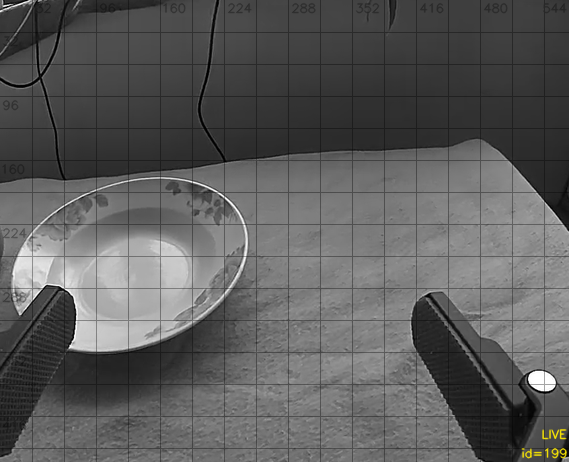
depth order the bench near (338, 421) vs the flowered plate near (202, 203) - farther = the flowered plate
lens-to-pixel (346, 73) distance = 511 millimetres
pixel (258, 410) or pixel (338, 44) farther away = pixel (338, 44)
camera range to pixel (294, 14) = 455 millimetres
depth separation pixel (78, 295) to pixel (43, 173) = 268 millimetres
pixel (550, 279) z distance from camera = 271 millimetres
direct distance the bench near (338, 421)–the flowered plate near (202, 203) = 199 millimetres
